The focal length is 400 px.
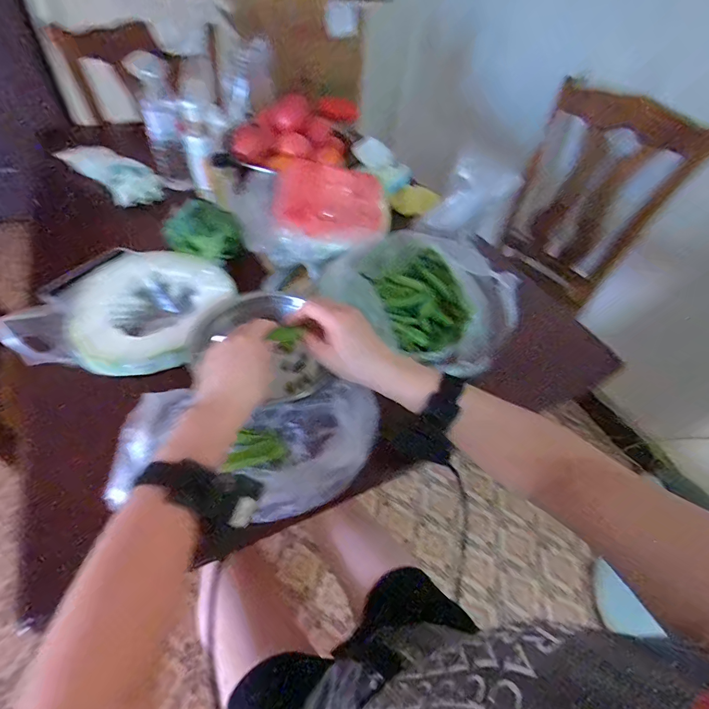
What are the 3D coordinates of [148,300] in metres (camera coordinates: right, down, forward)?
(-0.306, -0.080, 0.590)

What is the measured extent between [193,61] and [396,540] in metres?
1.530

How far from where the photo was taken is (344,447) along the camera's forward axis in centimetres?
46.3

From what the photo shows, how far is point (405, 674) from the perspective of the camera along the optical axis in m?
0.356

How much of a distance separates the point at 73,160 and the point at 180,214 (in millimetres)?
466

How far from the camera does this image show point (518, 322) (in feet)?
1.820

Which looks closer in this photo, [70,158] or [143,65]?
[70,158]

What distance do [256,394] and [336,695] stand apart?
334mm

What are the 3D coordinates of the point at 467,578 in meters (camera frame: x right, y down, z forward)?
(0.308, 0.610, 1.081)

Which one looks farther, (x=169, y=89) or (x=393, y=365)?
(x=169, y=89)

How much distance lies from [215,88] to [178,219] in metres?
0.881

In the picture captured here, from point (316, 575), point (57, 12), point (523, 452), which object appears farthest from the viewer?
point (57, 12)

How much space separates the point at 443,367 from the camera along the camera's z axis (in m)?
0.555

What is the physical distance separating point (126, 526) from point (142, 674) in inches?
4.19

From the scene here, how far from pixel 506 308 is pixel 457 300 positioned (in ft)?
0.235

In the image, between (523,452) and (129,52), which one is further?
(129,52)

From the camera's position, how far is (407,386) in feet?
1.426

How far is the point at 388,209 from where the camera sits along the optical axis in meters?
0.719

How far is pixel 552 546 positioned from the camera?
232 mm

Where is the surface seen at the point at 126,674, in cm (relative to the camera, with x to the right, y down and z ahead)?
(-16.6, 23.3, 29.0)

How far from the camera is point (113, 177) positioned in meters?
0.809

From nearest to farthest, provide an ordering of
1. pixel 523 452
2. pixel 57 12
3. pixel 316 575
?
1. pixel 523 452
2. pixel 316 575
3. pixel 57 12

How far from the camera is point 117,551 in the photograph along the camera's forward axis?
316mm
